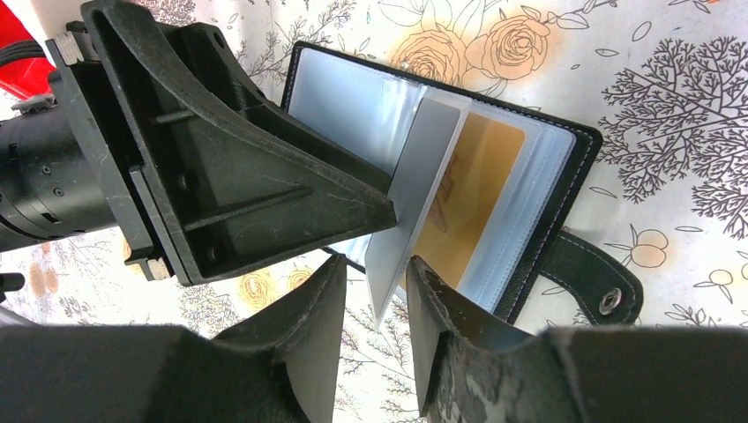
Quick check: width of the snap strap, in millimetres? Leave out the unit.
23
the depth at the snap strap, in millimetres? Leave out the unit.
154
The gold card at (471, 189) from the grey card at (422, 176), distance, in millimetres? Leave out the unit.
29
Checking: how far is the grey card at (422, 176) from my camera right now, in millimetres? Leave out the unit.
159
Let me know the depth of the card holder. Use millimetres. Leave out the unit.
150
